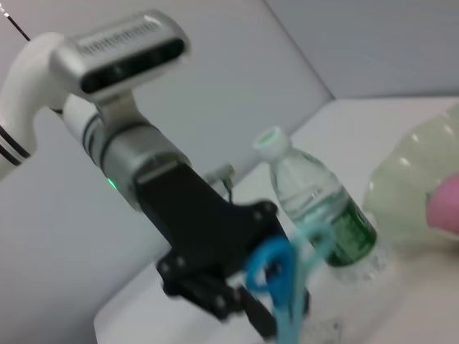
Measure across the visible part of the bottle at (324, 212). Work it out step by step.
Actual span ~ 17.9 cm
Edge pixels: (265, 133), (373, 277)
Apparent span = sqrt((373 - 265)**2 + (277 - 133)**2) = 180 px
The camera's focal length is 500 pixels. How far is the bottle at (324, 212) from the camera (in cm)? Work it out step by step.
Distance = focal length * actual span / apparent span = 500 * 17.9 / 180 = 49.7 cm
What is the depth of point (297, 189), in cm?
46.2
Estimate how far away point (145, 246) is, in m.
0.910
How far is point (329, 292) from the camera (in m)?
0.516
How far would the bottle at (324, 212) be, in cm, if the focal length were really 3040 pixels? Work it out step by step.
Distance = focal length * actual span / apparent span = 3040 * 17.9 / 180 = 302.3 cm
